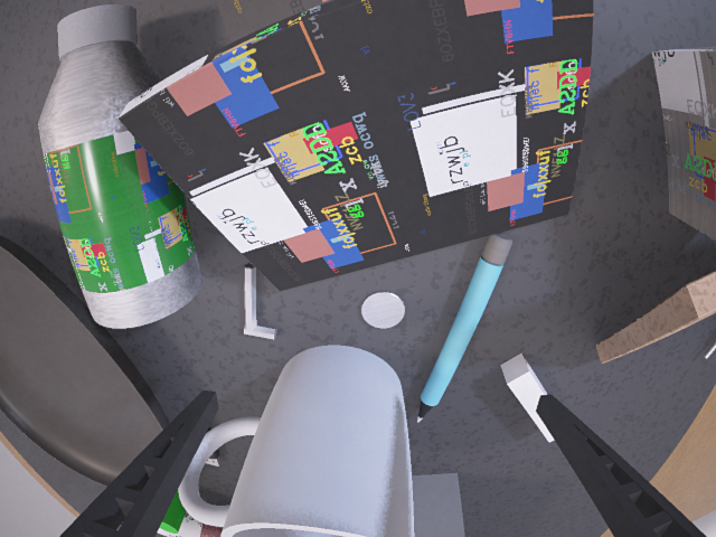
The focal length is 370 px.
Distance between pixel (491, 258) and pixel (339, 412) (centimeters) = 8.3 centimeters
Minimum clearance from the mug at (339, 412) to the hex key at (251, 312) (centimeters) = 1.4 centimeters
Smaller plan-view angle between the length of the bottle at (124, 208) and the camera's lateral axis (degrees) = 88°
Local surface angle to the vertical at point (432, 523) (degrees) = 0°
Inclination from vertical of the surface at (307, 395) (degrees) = 3°
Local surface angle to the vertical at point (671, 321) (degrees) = 0°
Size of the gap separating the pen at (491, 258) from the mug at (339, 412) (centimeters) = 0.9 centimeters
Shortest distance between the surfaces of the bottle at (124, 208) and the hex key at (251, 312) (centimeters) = 1.8 centimeters
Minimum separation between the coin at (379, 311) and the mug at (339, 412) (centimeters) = 1.6 centimeters
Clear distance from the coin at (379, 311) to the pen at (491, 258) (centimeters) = 2.2 centimeters
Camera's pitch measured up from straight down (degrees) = 28°
